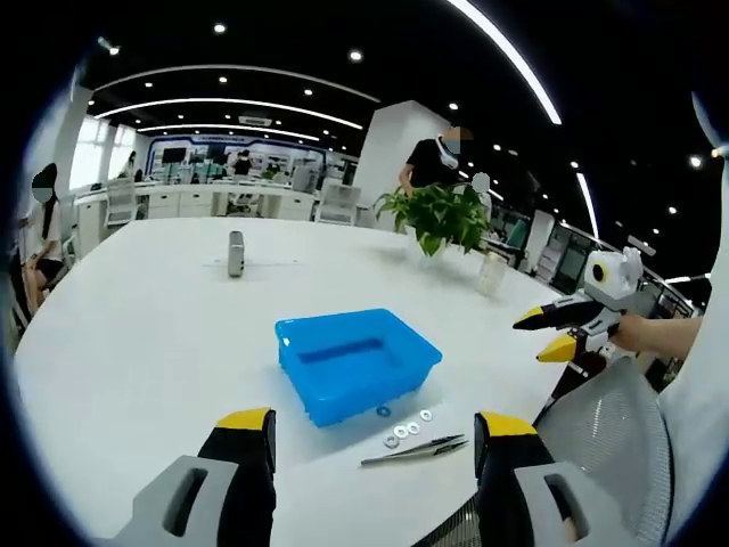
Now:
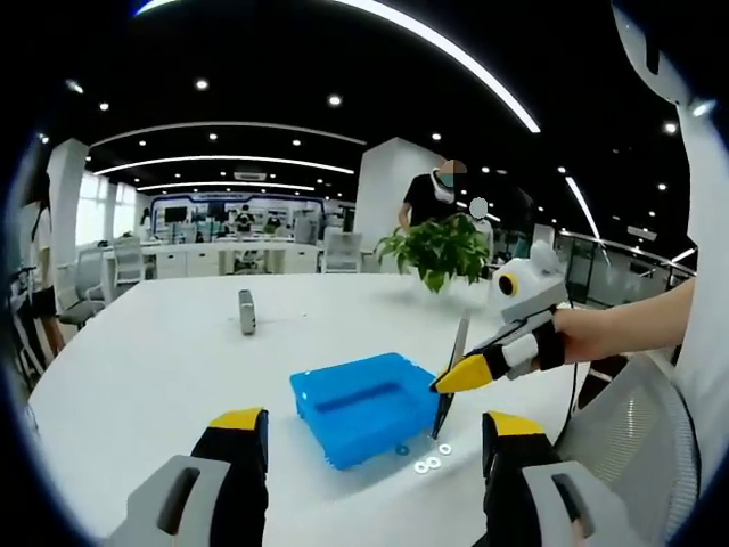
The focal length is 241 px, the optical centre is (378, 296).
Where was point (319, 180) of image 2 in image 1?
[325, 131]
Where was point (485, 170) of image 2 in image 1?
[497, 147]
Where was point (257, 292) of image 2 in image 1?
[249, 234]
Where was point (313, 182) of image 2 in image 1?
[319, 133]
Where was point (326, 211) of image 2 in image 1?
[327, 162]
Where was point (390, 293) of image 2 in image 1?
[383, 250]
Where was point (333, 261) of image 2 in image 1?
[327, 212]
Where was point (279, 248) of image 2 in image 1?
[275, 194]
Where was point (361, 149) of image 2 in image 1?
[374, 107]
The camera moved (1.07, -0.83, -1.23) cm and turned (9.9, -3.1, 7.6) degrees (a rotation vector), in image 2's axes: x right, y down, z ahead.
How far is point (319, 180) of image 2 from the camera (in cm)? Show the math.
Same point in image 1: (325, 131)
Lens distortion: too large to triangulate
Depth ≈ 472.3 cm
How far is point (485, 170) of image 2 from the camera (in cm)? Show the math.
Same point in image 1: (497, 147)
Lens distortion: too large to triangulate
Depth ≈ 342.7 cm
